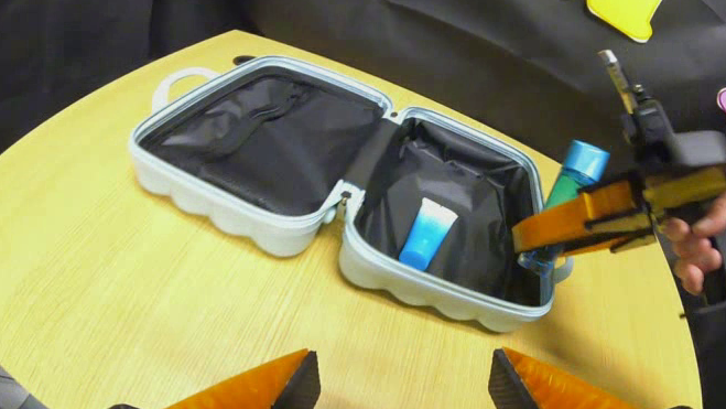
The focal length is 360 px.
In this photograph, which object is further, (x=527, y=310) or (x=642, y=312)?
(x=642, y=312)

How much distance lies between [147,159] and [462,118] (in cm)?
55.3

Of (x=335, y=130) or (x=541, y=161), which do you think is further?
(x=541, y=161)

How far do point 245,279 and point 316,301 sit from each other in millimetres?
64

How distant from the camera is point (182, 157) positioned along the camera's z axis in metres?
0.29

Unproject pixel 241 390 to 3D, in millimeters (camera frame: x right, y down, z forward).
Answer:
(-46, 73, 102)

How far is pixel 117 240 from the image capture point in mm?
254

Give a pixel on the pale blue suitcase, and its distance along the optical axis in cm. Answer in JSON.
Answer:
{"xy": [283, 236], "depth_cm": 27.4}

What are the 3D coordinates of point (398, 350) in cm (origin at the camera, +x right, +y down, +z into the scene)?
(2.7, 14.1, 27.3)

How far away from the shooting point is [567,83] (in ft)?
1.69

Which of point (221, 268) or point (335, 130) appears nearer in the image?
point (221, 268)

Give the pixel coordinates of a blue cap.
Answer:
(582, 165)

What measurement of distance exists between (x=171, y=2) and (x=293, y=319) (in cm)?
79.6

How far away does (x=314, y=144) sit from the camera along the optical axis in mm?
380

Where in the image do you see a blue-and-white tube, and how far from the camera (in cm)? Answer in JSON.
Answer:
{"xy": [426, 236], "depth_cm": 35.4}

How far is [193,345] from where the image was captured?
0.22m

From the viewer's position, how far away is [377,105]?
19.19 inches

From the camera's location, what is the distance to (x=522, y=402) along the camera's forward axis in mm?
90

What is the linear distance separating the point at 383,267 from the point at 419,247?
7.9cm

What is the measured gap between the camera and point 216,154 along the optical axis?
310mm

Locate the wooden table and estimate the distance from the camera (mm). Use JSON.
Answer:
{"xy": [130, 308], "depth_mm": 220}
